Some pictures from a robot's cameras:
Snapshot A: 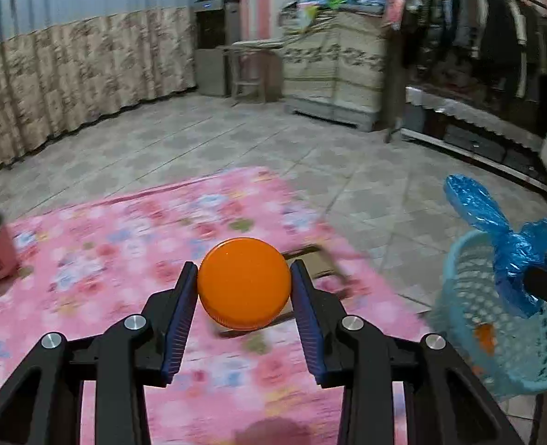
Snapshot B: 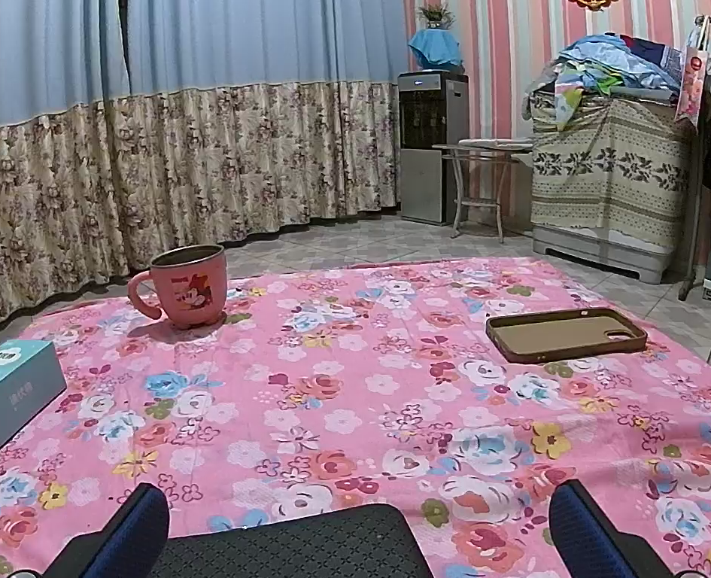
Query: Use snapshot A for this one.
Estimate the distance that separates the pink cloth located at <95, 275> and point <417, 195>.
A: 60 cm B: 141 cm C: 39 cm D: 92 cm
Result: B
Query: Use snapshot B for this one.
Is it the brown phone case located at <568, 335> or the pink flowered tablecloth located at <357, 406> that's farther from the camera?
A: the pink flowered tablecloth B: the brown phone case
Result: B
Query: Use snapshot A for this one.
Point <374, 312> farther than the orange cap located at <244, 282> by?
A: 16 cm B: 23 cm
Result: A
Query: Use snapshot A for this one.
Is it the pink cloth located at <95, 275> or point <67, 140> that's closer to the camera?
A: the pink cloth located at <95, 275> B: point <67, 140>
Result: A
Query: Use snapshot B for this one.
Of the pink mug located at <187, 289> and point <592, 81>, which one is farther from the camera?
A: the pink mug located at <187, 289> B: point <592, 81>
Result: B
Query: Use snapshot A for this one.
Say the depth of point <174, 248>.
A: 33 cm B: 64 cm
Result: A
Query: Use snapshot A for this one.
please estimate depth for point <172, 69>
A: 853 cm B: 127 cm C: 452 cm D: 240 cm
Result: D
